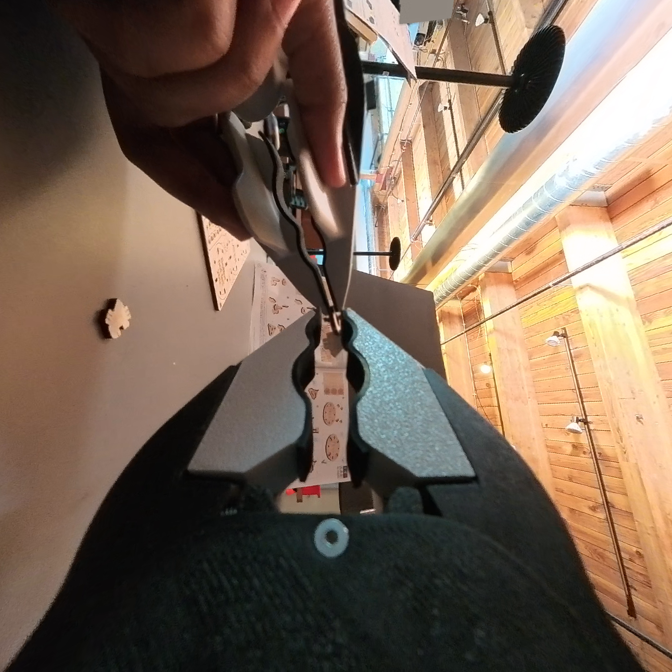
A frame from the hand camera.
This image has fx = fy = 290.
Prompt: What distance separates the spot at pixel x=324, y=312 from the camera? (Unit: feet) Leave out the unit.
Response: 0.5

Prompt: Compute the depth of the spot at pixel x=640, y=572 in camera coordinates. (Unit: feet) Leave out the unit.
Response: 7.7

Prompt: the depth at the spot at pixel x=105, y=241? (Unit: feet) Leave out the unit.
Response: 0.4

